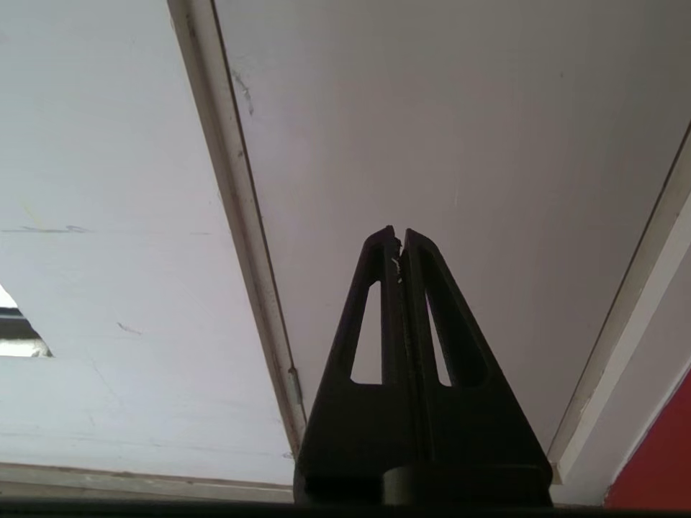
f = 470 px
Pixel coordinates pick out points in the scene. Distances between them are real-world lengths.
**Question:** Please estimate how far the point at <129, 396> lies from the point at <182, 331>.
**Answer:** approx. 270 mm

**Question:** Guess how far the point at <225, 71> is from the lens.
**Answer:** approx. 527 mm

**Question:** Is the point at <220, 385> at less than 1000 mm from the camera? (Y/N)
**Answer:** Y

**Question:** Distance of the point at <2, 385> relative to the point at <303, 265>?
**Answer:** approx. 740 mm

